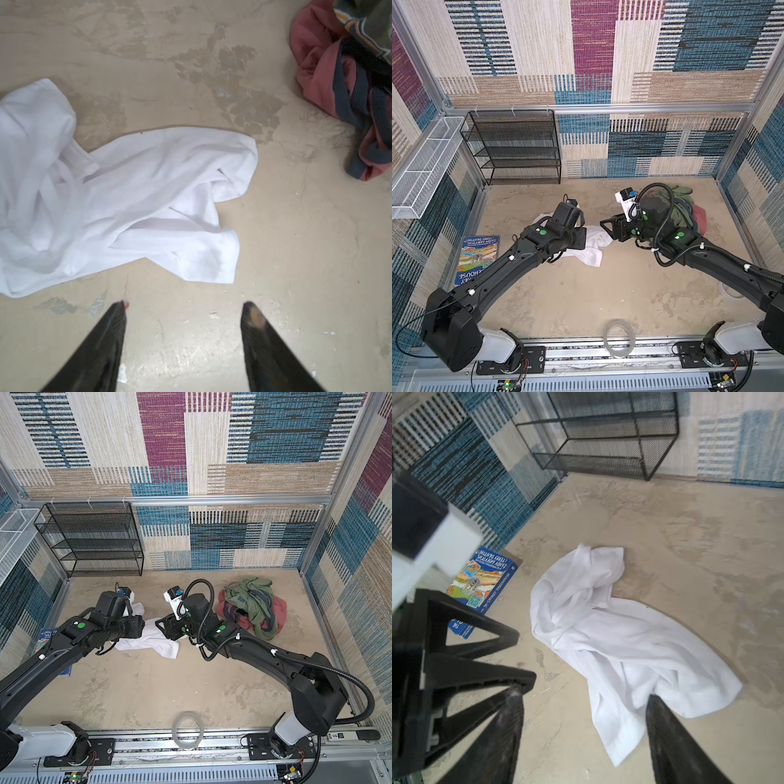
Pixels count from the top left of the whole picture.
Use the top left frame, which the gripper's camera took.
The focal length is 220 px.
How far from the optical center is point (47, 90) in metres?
0.244

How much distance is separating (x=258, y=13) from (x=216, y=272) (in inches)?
14.52

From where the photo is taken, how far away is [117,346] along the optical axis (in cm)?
8.4

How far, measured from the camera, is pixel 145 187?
0.254 meters

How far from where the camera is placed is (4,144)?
20.7 cm

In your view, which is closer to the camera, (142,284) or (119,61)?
(142,284)

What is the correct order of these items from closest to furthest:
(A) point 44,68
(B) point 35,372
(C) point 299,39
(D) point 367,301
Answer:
(B) point 35,372 → (A) point 44,68 → (D) point 367,301 → (C) point 299,39

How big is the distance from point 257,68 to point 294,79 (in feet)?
0.201

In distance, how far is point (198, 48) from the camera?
12.36 inches

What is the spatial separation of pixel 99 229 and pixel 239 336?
198 mm

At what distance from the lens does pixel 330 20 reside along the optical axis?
316mm

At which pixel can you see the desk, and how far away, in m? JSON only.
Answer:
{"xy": [340, 288], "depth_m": 0.300}

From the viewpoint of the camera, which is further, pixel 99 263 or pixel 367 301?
pixel 367 301

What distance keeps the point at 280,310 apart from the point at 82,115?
336 millimetres

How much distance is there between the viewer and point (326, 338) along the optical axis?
287 millimetres

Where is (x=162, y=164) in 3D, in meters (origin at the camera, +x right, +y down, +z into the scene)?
(-0.042, -0.036, 0.264)

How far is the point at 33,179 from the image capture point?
0.688ft

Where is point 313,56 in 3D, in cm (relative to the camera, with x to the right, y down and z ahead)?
(16.8, -18.8, 32.1)
